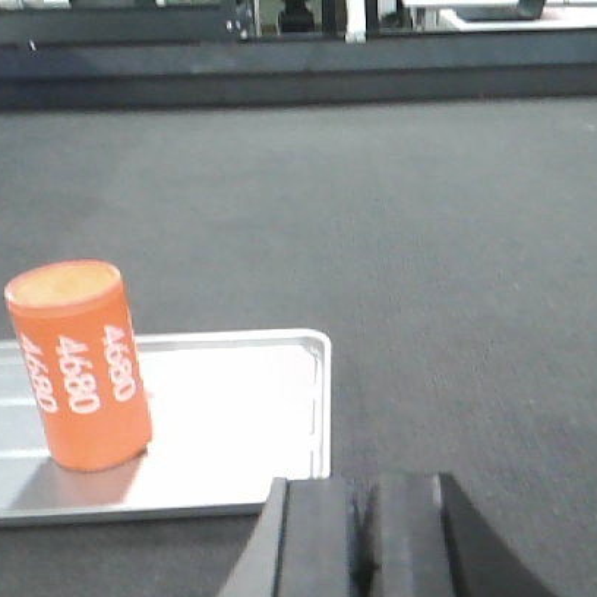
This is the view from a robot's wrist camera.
Give the true size of the orange capacitor seen at (69, 308) along its longest axis.
[A] 14.5 centimeters
[B] 9.2 centimeters
Answer: B
Where along the depth axis is the orange capacitor seen at (69, 308), counting from the camera?
[A] 28.6 centimeters
[B] 13.3 centimeters
Answer: A
